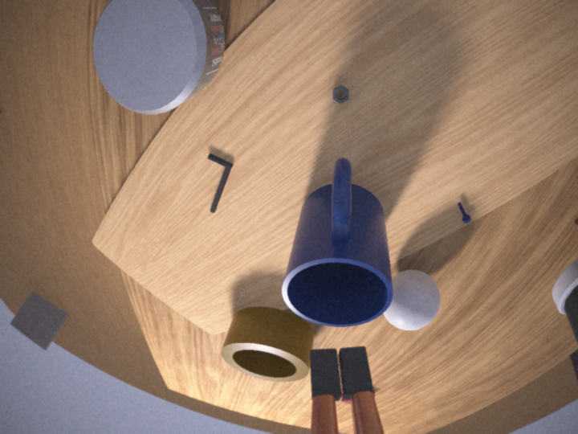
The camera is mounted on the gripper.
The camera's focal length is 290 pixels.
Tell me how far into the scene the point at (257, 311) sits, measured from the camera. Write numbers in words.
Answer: Thirty-one centimetres
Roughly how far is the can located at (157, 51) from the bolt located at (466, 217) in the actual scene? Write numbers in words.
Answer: Twenty-four centimetres
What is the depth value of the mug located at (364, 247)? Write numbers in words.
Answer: Sixteen centimetres
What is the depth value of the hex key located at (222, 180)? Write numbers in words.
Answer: Twenty-two centimetres
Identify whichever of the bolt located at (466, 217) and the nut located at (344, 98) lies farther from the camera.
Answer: The bolt
